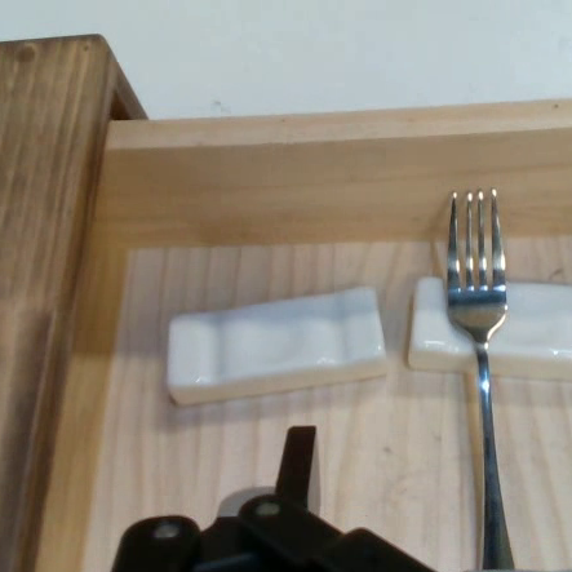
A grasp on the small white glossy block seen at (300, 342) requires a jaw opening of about 4 cm.
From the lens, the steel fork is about 36 cm away.
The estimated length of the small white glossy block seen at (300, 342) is 10 cm.
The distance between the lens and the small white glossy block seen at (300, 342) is 37 cm.
